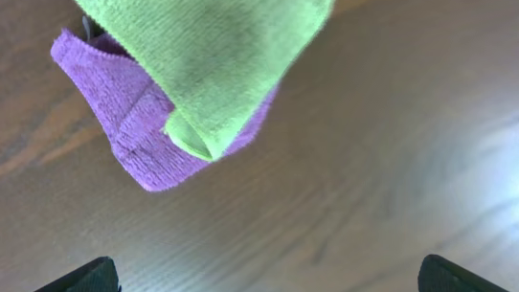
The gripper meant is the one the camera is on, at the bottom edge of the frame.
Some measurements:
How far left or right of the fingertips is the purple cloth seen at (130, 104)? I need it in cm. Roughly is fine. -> left 10
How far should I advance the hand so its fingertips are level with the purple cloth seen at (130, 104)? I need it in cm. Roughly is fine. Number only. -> 16
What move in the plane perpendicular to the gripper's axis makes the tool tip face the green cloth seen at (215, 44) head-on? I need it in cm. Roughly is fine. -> left 3 and up 6
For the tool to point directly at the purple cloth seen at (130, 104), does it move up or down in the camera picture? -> up
